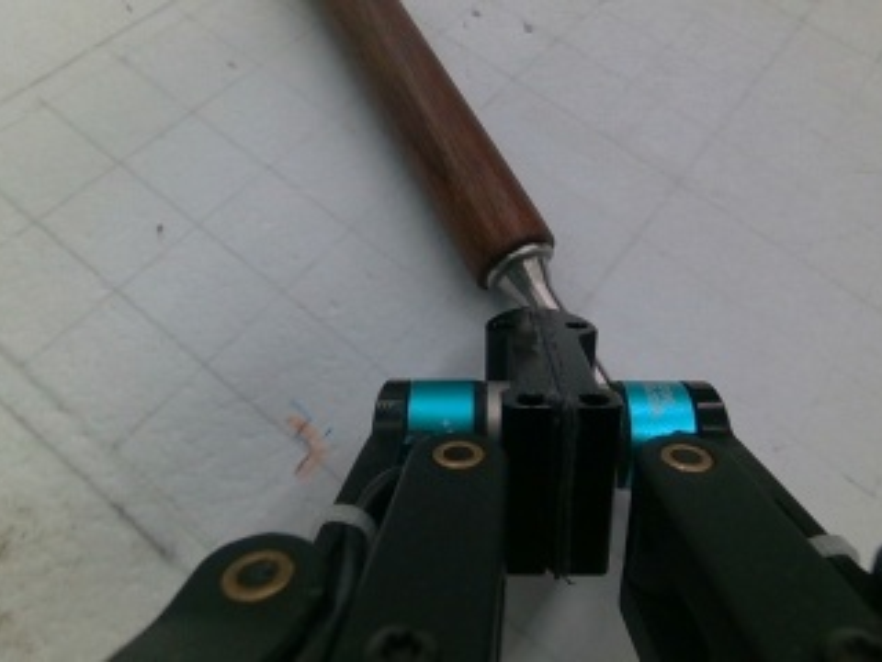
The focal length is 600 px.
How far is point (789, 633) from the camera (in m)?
0.045
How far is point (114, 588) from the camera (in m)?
0.091
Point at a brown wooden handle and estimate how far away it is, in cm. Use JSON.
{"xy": [486, 213], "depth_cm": 10.1}
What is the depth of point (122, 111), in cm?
13.0
